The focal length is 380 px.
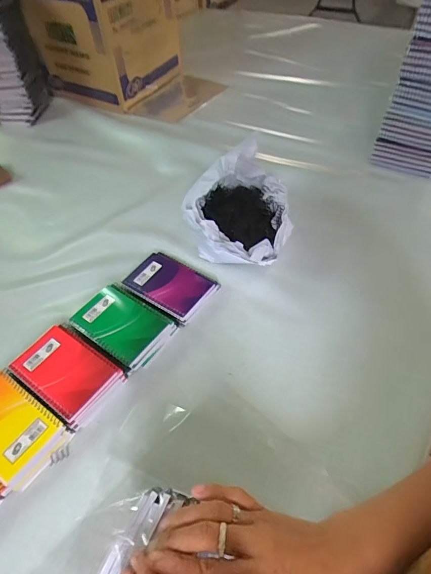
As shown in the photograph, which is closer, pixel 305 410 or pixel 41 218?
pixel 305 410

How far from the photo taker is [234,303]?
595mm

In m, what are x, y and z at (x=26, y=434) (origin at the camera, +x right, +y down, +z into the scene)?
(-0.224, 0.175, 0.452)

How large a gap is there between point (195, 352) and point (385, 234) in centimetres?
41.0

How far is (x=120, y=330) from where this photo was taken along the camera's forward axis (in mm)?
536

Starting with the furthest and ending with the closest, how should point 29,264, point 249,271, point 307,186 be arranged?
point 307,186
point 29,264
point 249,271

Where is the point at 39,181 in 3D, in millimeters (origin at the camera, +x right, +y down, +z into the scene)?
(-399, -240, 863)

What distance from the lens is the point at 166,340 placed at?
0.540 meters

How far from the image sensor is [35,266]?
0.688 m

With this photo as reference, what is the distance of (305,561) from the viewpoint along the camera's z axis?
26.8 centimetres

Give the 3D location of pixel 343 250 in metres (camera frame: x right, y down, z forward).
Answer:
(0.222, -0.063, 0.664)

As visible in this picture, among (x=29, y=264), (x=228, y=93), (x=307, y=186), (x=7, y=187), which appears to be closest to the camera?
(x=29, y=264)

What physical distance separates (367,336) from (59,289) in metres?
0.495

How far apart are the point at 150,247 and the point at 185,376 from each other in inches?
10.33

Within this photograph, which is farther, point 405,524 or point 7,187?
point 7,187

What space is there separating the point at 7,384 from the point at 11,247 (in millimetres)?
332

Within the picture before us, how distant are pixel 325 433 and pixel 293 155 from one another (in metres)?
0.620

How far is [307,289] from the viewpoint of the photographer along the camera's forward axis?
1.986 ft

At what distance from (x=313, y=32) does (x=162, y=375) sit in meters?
1.435

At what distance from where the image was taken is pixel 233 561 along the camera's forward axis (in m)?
0.263

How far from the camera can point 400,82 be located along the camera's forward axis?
67.2 centimetres

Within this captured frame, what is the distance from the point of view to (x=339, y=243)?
678 millimetres

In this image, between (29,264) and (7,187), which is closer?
(29,264)
